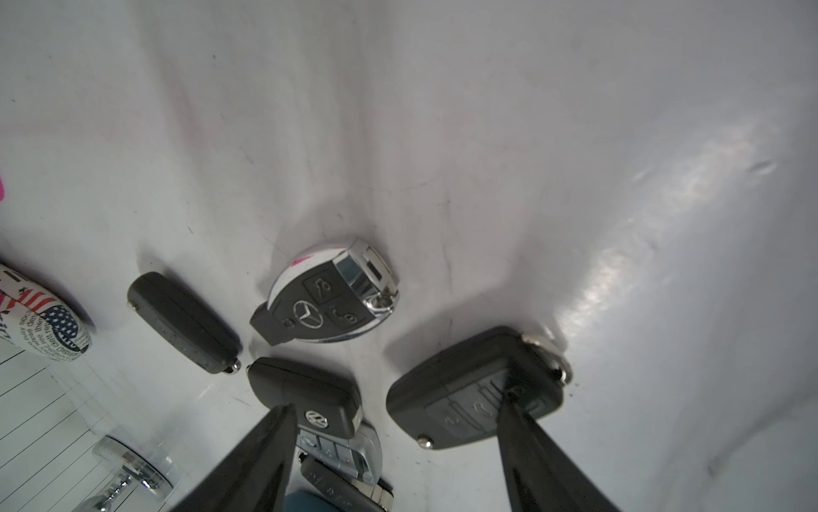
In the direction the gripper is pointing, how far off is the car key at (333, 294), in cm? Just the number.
2.1

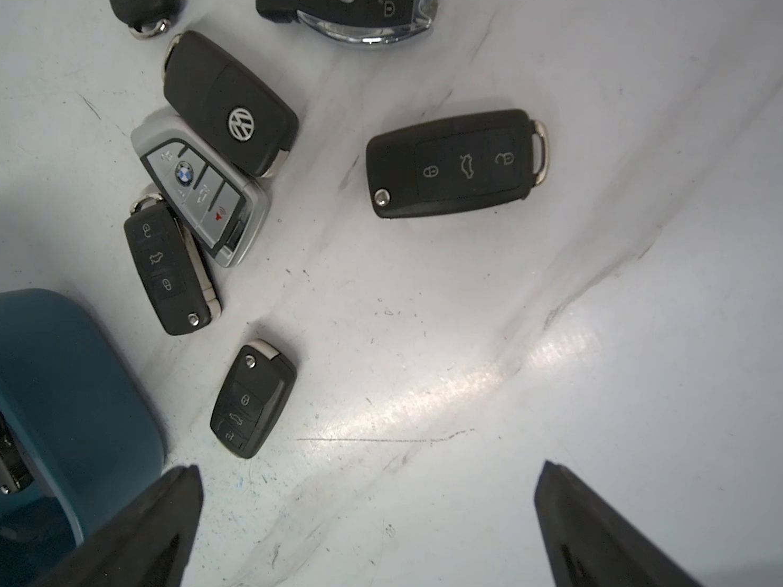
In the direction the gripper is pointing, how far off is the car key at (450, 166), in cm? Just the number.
7.7

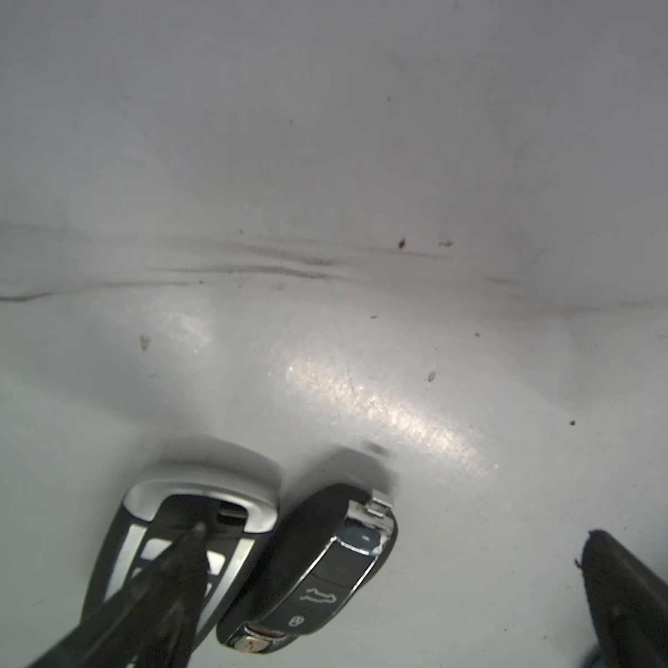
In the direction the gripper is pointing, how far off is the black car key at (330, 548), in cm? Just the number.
0.7

